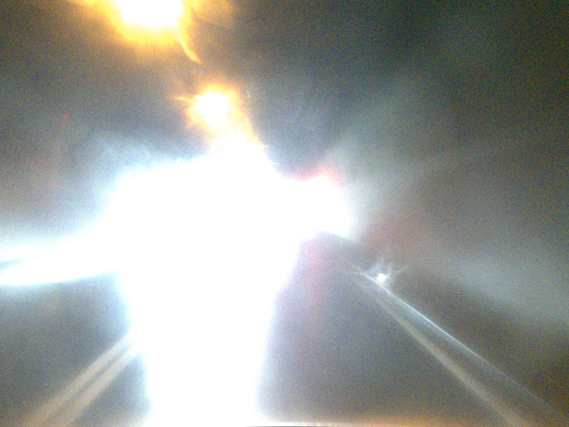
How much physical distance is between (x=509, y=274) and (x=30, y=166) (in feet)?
42.9

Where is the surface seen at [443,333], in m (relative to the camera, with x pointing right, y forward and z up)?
(1.96, 7.08, -1.41)

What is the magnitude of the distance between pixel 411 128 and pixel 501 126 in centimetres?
558

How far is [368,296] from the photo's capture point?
35.4ft

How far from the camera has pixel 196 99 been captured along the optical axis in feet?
66.6

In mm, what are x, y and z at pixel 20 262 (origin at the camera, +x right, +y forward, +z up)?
(-6623, 14488, -1166)

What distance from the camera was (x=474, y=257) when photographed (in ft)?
32.4

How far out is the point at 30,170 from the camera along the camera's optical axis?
51.9 feet

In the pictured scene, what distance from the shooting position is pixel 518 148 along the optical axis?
822 centimetres

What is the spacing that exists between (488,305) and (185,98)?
48.0ft

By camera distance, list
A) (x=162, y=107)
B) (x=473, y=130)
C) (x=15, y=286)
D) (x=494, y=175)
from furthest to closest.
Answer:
(x=162, y=107), (x=15, y=286), (x=473, y=130), (x=494, y=175)

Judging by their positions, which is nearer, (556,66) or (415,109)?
(556,66)

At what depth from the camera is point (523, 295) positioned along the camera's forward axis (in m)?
7.65

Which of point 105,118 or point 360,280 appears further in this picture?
point 105,118

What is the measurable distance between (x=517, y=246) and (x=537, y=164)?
1155mm

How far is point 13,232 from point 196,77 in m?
6.16

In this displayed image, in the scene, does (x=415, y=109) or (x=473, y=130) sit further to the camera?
(x=415, y=109)

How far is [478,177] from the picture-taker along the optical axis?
32.4 feet

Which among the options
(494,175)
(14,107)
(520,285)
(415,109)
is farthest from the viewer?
(14,107)

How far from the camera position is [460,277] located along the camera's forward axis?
10.4m

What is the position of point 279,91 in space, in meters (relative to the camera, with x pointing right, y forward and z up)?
(-0.17, 20.25, 4.10)

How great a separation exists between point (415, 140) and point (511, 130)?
5.71 m

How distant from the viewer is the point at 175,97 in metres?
20.3
